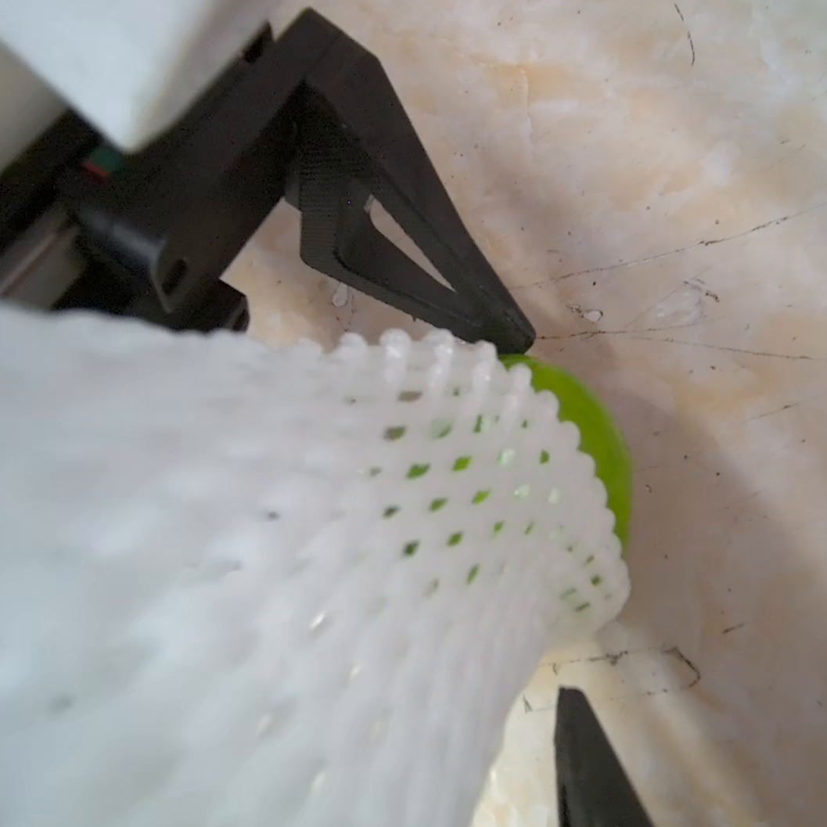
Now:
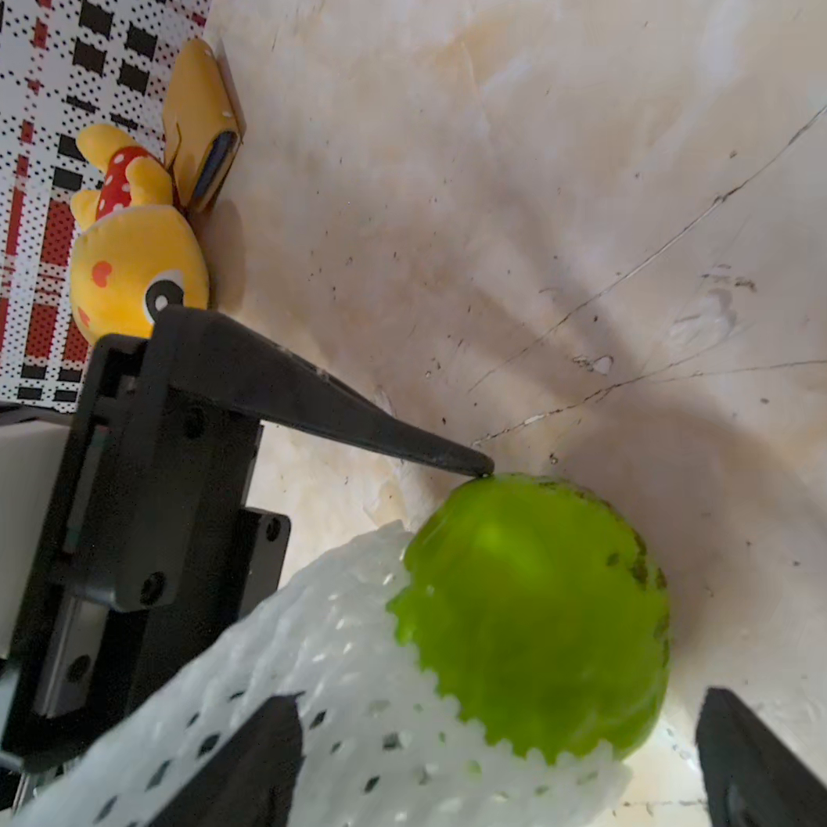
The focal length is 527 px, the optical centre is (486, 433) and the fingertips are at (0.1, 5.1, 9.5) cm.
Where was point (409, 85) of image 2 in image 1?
[460, 70]
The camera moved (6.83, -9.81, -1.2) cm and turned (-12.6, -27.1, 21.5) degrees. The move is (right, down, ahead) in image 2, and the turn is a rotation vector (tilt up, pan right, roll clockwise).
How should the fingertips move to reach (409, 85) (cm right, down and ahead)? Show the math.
In image 1: (460, 70)
Lens distortion: small
With the camera's turn undone = (460, 70) rotated by (12.6, 27.1, -21.5) degrees = (541, -154)
Disparity in y = -154 - 85 = -239 px
Pixels from centre = -154 - 433 = -587 px
Depth = (focal length × move down - pixels from centre × move ahead) / disparity = (527 × (-9.81) - (-587) × (-1.2)) / (-239) = (-5169.87 - 704.4) / (-239) = -5874.27 / (-239) = 24.6 cm
Right of the camera ≈ -3.6 cm
Down from the camera ≈ -15.2 cm
From the fingertips = (right, down, depth) - fingertips = (-3.6, -15.2, 24.6) - (0.1, 5.1, 9.5) = (-3.7, -20.3, 15.1) cm
Between the fingers? no
